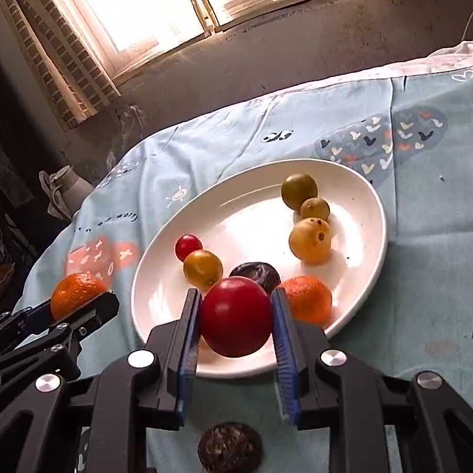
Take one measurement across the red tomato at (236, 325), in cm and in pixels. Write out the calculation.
Physical size ≈ 2.9 cm
Edge pixels: (236, 276), (236, 358)
Apparent size = 358 - 276 = 82 px
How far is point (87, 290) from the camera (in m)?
0.194
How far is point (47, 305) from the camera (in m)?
0.199
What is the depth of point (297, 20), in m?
0.884
